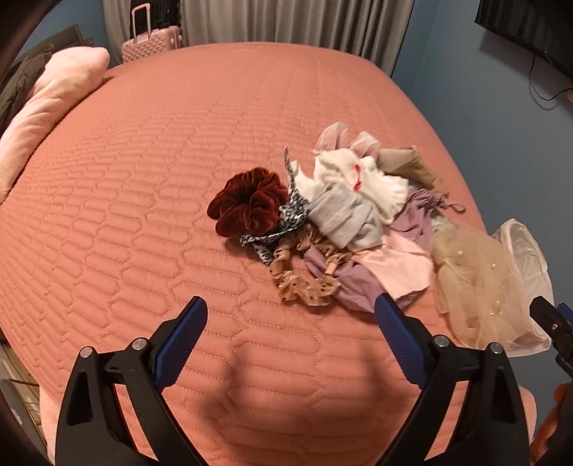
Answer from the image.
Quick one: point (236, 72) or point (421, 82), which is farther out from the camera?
point (421, 82)

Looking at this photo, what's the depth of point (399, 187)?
22.3 cm

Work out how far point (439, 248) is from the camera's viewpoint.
19.2 cm

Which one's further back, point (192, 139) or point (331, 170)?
point (192, 139)

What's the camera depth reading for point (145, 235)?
19.7 cm

